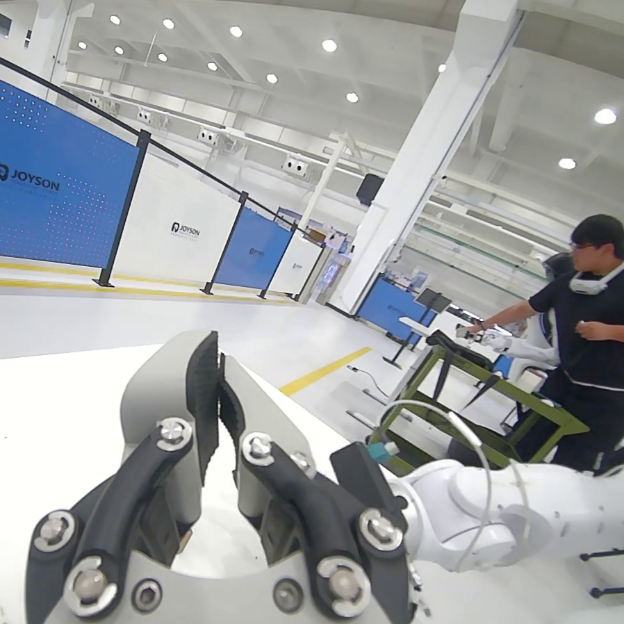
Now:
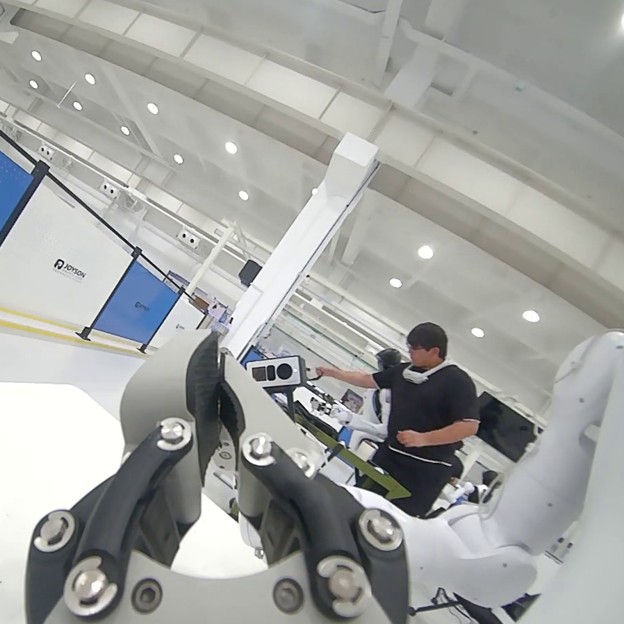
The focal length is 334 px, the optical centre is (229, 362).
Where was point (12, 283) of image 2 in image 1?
[140, 253]
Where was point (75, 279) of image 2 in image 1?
[191, 238]
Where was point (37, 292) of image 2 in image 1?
[162, 257]
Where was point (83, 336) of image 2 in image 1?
[206, 291]
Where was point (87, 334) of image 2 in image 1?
[209, 289]
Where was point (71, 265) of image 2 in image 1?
[185, 225]
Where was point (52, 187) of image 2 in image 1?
[155, 153]
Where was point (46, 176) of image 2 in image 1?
[149, 144]
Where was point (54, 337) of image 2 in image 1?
[182, 296]
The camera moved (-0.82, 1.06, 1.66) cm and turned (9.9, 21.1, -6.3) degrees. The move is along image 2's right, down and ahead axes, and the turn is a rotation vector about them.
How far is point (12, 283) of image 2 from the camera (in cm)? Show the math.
In image 1: (140, 253)
Lens distortion: small
Without the rotation = (140, 253) rotated by (-9.9, -21.1, 6.3) degrees = (7, 283)
Parallax in x = 7 - 12 = -5 px, too small to triangulate
Depth: about 248.3 cm
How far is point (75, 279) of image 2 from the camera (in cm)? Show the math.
In image 1: (191, 238)
Lens distortion: small
Without the rotation = (191, 238) rotated by (-9.9, -21.1, 6.3) degrees = (73, 280)
Parallax in x = 73 - 75 = -2 px, too small to triangulate
Depth: about 301.3 cm
